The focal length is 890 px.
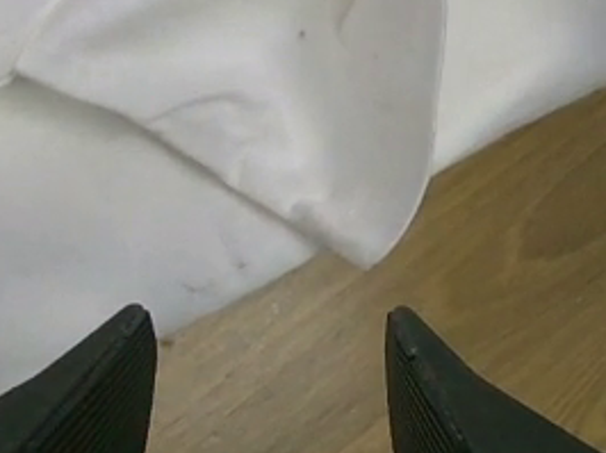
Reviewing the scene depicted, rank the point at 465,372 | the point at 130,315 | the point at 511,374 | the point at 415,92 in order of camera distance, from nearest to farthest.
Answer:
the point at 465,372 → the point at 130,315 → the point at 415,92 → the point at 511,374

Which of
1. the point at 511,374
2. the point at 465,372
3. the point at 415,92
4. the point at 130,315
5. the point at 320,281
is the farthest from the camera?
the point at 511,374

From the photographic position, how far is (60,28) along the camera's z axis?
0.19 metres

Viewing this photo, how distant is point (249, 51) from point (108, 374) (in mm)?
127

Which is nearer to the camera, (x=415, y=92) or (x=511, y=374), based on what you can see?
(x=415, y=92)

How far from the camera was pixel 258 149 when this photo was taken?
0.23 m

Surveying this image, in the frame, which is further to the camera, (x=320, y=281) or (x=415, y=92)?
(x=320, y=281)

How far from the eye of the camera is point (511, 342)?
0.28 meters

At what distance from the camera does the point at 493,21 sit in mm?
252

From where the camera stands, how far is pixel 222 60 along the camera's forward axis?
22.0cm

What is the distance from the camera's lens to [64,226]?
0.21 meters

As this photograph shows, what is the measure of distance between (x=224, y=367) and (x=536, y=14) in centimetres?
13.4

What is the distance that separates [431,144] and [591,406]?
0.13 meters

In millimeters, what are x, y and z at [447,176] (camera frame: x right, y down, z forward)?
(44, -15, 271)

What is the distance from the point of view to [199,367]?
9.26 inches

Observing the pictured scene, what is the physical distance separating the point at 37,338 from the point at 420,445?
0.13m

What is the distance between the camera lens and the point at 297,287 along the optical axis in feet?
0.81

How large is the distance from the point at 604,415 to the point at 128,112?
195mm

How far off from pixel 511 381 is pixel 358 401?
57 millimetres

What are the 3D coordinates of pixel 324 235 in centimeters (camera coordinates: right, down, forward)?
(0.5, 0.2, 22.6)

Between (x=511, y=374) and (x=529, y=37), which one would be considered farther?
(x=511, y=374)

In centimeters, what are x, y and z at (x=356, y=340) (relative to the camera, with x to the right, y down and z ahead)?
(1.5, 3.3, 25.7)

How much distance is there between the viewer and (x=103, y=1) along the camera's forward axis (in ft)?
0.65
